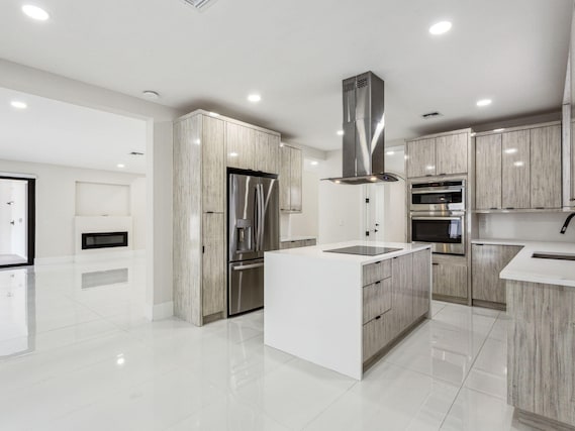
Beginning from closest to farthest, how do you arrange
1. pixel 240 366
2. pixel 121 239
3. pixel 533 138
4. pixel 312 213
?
pixel 240 366, pixel 533 138, pixel 312 213, pixel 121 239

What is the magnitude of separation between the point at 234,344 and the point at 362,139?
2.40 metres

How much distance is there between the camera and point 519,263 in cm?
223

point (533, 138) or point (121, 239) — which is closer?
point (533, 138)

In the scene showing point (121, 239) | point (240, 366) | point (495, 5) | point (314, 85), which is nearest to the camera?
point (495, 5)

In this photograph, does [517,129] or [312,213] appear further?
[312,213]

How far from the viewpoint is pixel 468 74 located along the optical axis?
2.98m

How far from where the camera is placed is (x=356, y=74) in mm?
2950

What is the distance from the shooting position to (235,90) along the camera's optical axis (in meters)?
3.31

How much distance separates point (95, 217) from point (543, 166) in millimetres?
9841

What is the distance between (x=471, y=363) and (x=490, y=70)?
8.75 feet

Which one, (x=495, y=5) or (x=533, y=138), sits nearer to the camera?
(x=495, y=5)

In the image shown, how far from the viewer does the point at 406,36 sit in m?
2.35

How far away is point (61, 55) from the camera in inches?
97.5

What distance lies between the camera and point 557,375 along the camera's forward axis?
5.77 feet

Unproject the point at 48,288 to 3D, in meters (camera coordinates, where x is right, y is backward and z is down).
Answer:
(-4.23, -5.09, 1.28)

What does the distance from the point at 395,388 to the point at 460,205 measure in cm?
293

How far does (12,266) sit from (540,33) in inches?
400

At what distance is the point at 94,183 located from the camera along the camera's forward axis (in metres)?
8.61

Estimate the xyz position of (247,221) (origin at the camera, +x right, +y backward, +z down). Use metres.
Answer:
(-0.53, -3.84, 0.08)

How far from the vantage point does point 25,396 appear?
2.01 metres

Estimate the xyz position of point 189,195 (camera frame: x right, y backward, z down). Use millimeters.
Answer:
(-1166, -3489, -239)

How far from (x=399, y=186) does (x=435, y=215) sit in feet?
13.1
